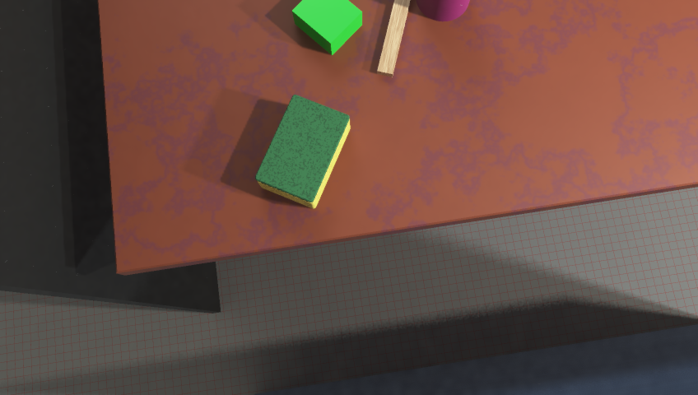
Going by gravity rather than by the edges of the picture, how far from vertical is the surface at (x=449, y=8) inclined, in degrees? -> 0 degrees
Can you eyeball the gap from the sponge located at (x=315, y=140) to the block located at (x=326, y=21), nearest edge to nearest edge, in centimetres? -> 7.7 centimetres
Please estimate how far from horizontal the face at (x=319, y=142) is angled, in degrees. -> 0 degrees
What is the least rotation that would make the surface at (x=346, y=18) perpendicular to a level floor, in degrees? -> 90 degrees
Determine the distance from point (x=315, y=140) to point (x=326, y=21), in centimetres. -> 15.0 centimetres
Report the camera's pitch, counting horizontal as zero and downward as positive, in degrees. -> 78 degrees
